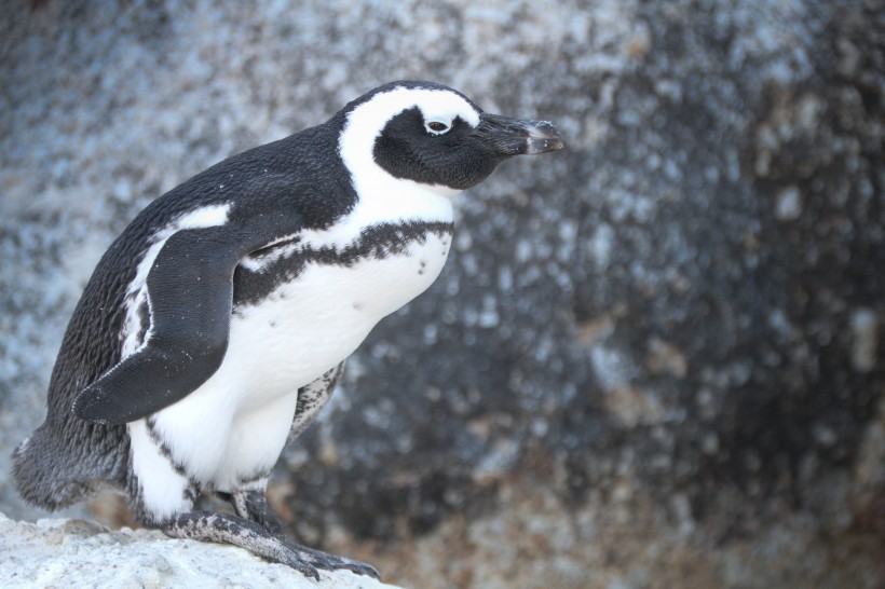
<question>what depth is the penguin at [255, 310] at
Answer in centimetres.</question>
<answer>109.3</answer>
